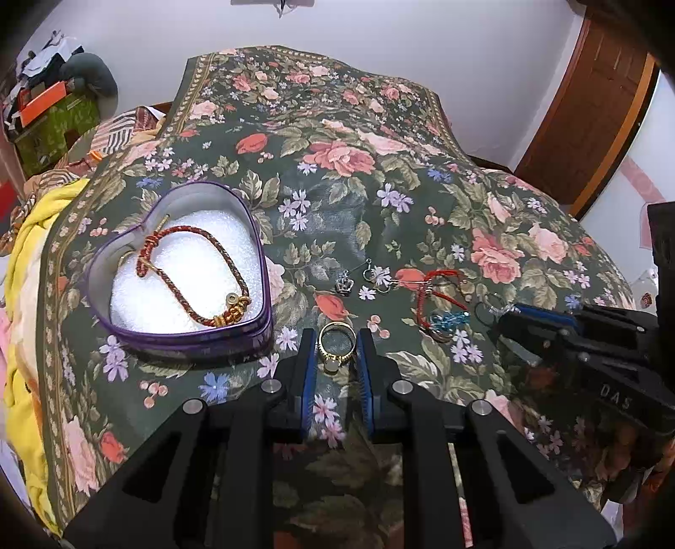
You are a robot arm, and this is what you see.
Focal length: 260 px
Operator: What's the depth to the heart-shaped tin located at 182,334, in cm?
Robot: 9.0 cm from the camera.
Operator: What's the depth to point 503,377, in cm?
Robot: 13.5 cm from the camera.
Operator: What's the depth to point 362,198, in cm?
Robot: 17.9 cm from the camera.
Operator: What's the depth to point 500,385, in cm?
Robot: 13.0 cm from the camera.
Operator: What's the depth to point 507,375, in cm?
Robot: 13.5 cm from the camera.
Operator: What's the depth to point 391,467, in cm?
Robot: 9.4 cm from the camera.
